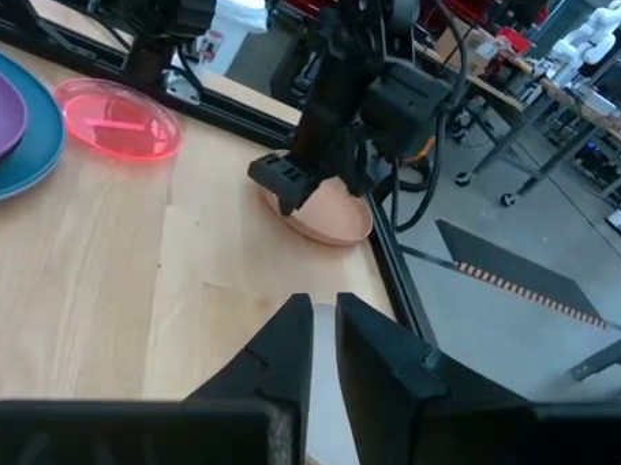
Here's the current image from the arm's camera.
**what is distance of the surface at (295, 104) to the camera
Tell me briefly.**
Roughly 2.83 meters.

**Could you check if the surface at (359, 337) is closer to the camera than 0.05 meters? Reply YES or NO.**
NO.

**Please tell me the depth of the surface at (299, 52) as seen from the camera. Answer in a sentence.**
I'd estimate 2.91 meters.

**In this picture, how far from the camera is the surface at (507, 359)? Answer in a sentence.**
The depth is 2.25 meters.

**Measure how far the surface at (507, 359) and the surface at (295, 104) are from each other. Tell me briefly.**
Around 1.90 meters.

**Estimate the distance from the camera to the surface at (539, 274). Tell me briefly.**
Roughly 3.20 meters from the viewpoint.

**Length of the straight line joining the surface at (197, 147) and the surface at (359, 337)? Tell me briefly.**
About 0.55 meters apart.

